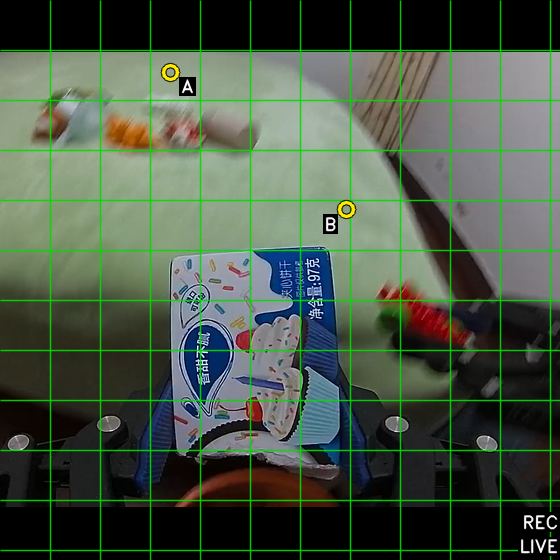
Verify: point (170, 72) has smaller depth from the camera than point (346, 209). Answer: No.
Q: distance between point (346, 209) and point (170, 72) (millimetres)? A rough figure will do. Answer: Around 751mm, point to point.
